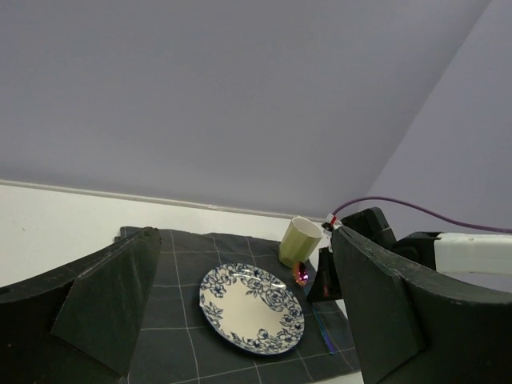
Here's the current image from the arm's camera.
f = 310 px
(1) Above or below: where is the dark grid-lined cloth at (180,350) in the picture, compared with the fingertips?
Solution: below
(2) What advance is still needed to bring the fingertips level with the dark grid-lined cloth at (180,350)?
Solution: 3.6 cm
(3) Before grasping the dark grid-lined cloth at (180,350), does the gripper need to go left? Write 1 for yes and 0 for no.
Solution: 1
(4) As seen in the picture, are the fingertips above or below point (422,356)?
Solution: above
